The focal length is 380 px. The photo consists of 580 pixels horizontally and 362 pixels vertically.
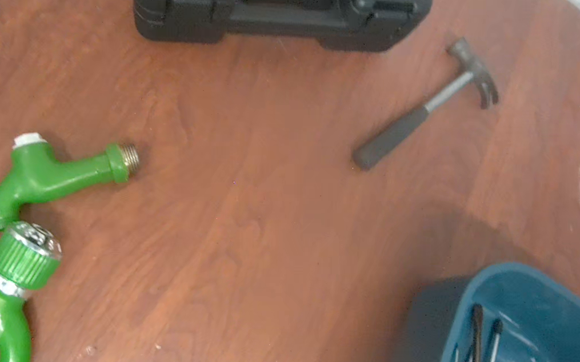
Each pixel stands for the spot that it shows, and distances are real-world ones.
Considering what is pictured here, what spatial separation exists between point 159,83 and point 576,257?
16.11 inches

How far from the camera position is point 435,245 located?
366 millimetres

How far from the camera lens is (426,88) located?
40.0cm

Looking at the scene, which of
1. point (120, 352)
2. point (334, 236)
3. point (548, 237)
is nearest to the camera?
point (120, 352)

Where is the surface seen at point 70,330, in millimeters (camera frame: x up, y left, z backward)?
(-95, 148, -238)

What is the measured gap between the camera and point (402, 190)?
0.365m

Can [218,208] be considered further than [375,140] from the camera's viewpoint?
No

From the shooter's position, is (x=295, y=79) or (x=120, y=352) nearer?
(x=120, y=352)

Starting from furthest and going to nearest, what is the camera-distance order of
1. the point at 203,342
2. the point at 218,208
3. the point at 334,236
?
the point at 334,236 > the point at 218,208 > the point at 203,342

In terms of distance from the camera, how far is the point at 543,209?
423 millimetres

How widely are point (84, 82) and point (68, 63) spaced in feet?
0.065

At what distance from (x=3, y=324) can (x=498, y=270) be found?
0.325 m

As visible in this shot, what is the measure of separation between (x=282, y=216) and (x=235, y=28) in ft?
0.474

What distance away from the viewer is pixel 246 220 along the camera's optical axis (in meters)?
0.303

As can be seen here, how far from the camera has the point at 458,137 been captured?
15.83 inches

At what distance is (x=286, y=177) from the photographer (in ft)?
1.061

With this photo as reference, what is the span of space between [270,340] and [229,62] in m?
0.210

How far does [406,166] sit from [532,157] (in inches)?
5.65

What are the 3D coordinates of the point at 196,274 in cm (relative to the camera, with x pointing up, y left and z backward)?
(-6.5, 7.0, -28.0)

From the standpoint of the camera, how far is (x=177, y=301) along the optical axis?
270 mm

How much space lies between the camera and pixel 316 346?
0.306m

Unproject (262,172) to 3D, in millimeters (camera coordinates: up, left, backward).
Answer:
(6, 25, -316)

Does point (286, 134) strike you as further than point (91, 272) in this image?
Yes
